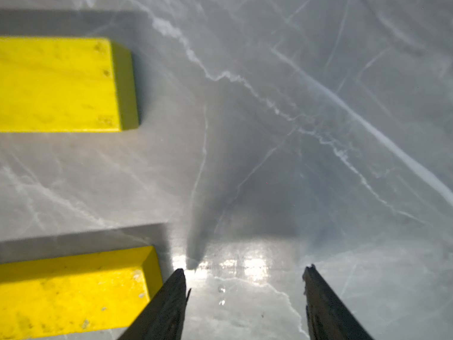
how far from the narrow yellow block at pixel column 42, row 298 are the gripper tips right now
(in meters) 0.09 meters
